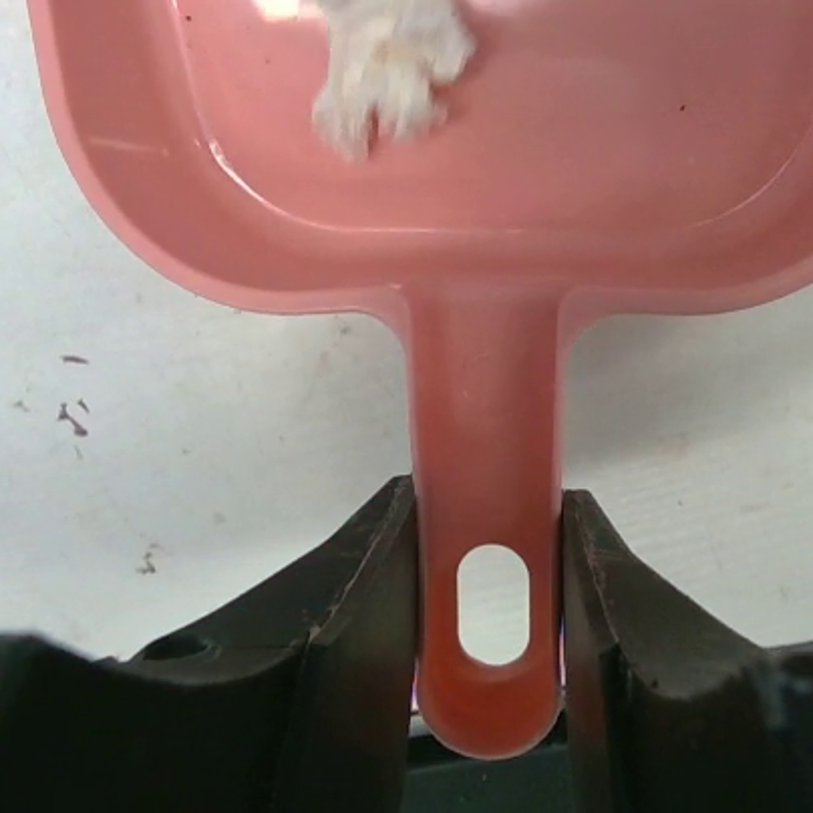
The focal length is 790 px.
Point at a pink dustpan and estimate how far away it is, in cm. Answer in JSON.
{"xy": [699, 105], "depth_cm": 14.1}
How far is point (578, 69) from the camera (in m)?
0.14
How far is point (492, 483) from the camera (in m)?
0.14
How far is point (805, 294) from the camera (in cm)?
16.5
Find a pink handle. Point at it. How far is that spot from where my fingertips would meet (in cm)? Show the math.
Where the fingertips would meet: at (492, 502), depth ≈ 14.9 cm
Pink handle: at (479, 351), depth ≈ 13.1 cm
Ahead = object depth - fingertip depth = 13.1 - 14.9 = -1.8 cm
Right of the fingertips ≈ -0.1 cm
Down from the fingertips ≈ -2.7 cm
Total distance = √(ahead² + right² + down²) = √((-1.8)² + (-0.1)² + (-2.7)²) = 3.2 cm
